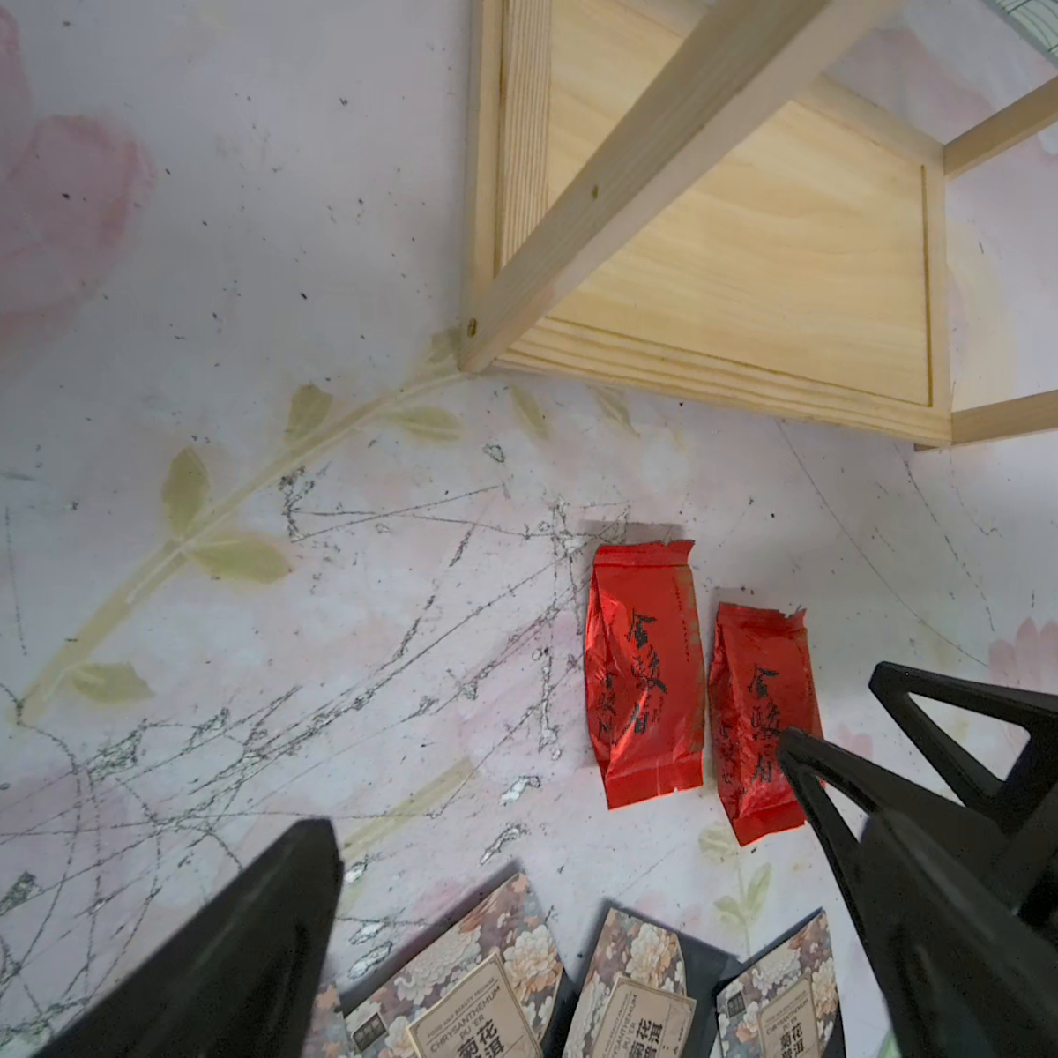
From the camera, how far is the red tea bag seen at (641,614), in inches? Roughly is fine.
The depth is 10in.
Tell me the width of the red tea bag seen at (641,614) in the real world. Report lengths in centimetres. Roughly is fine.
It measures about 5cm.
